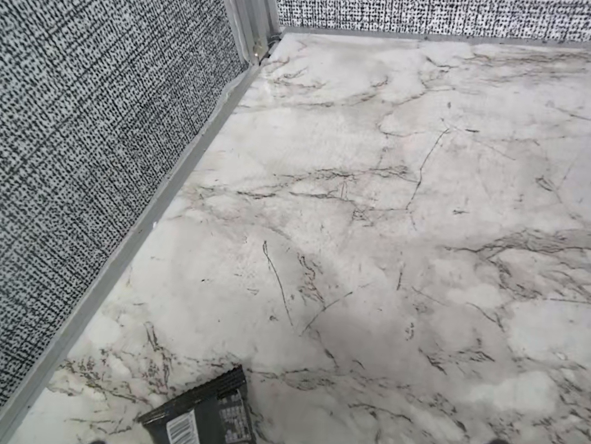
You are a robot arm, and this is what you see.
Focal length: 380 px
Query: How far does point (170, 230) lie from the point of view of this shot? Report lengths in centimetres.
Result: 27.5 centimetres
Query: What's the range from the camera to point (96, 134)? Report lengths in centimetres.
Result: 30.8 centimetres
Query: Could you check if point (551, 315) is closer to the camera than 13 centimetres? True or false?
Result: false
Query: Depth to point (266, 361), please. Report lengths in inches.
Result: 8.1 inches
